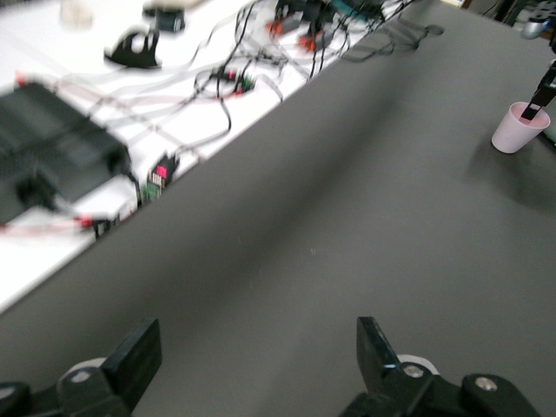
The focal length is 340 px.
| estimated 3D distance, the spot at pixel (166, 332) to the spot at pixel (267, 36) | 31 inches |
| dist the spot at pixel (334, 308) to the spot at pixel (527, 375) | 10 inches |
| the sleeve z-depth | Not in the image |
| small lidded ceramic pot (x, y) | No small lidded ceramic pot in view |
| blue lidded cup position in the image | Can't see any blue lidded cup |
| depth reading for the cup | 26 inches |
